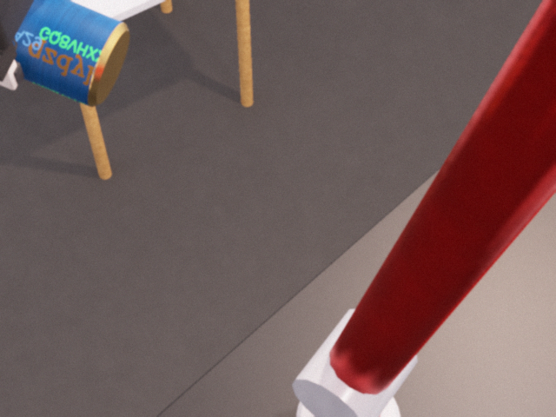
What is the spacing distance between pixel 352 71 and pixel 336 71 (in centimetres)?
3.8

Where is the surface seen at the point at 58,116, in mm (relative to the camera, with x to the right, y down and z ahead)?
(-516, -216, 2236)

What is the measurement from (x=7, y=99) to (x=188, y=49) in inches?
17.88

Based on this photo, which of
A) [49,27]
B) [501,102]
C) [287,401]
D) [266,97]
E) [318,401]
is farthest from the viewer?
[266,97]

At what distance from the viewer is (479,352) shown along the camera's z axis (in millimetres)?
916

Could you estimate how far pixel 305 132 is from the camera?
7.235 feet

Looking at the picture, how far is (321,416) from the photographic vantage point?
76.8 cm

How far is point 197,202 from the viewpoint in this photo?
2.09 metres

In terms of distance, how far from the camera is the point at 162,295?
1.96 metres

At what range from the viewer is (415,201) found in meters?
1.02

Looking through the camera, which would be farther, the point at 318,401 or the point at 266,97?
the point at 266,97

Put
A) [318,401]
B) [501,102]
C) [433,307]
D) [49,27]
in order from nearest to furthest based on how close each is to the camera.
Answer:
[501,102]
[433,307]
[49,27]
[318,401]

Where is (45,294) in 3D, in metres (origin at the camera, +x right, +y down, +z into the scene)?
(-0.480, 0.179, 1.963)

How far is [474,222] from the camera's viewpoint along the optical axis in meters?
0.48

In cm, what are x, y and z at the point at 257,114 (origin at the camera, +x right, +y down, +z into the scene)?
(-4.8, -22.2, 223.7)

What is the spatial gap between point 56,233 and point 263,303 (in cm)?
48.0

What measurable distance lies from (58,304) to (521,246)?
120.5 cm

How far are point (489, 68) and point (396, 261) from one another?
1.85m

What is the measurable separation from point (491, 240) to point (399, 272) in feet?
0.29

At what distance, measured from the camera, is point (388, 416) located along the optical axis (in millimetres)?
843

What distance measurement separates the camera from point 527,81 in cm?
39.1

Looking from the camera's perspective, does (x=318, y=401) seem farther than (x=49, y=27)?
Yes

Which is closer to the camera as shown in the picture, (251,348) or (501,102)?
(501,102)
